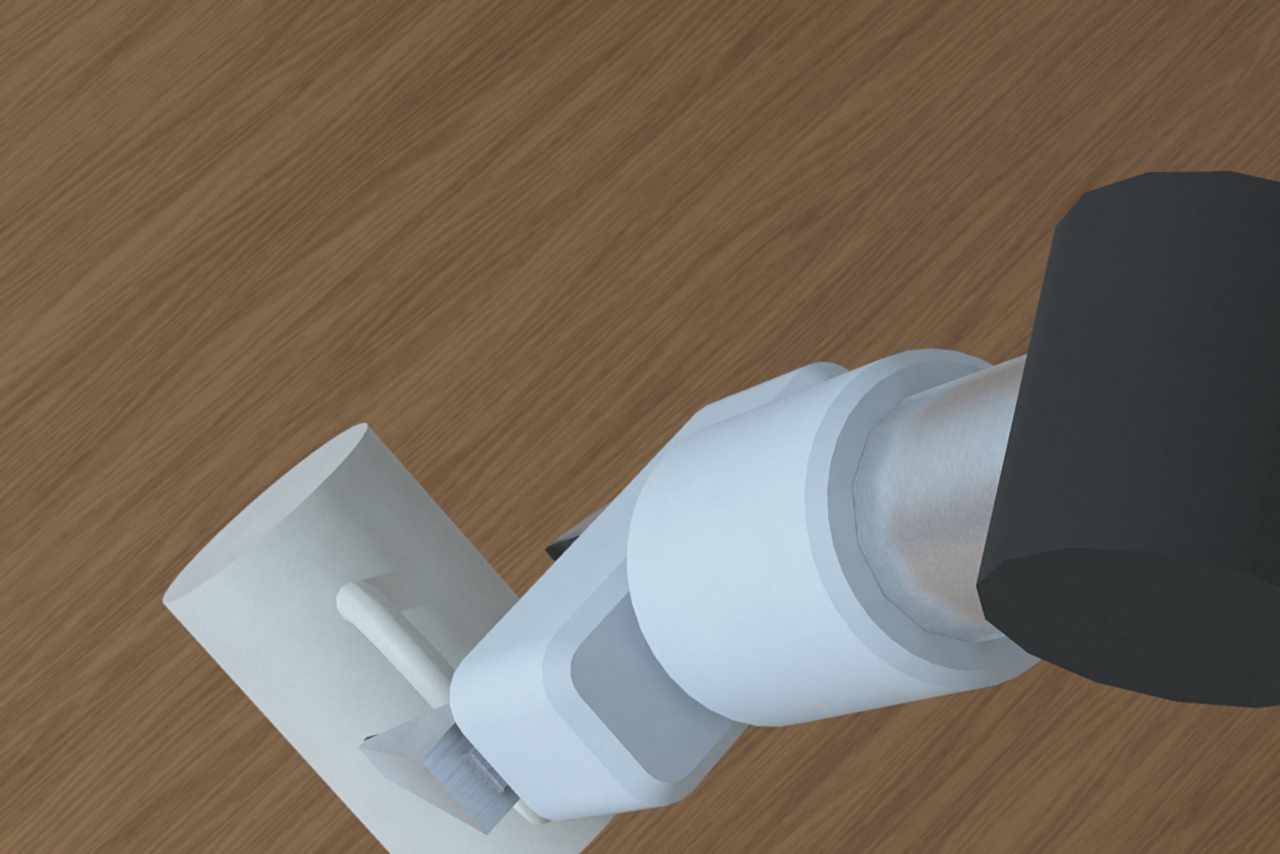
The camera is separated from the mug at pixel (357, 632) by seventy-one centimetres.
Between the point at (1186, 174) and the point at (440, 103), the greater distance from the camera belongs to the point at (440, 103).
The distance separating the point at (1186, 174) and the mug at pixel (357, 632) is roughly thirty-one centimetres.
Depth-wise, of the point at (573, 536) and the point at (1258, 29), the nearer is the point at (573, 536).
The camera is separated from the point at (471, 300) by one hundred eighty-one centimetres.
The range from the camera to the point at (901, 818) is one hundred sixty-seven centimetres.
